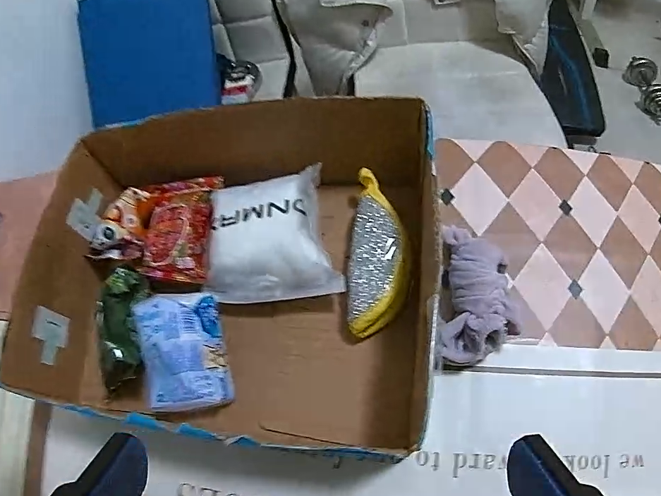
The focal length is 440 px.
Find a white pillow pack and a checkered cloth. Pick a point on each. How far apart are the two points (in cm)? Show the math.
White pillow pack: pixel (264, 252), depth ≈ 32.8 cm
Checkered cloth: pixel (624, 252), depth ≈ 33.2 cm
Offset in the image plane ≈ 32.5 cm
Depth offset = 33.2 - 32.8 = 0.4 cm
Total distance = √(offset in the image plane² + depth offset²) = √(32.5² + 0.4²) = 32.5 cm
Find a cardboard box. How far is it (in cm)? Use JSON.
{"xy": [311, 386], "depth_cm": 33.9}
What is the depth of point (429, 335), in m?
0.24
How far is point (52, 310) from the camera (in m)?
0.35
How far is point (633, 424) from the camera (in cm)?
28.7
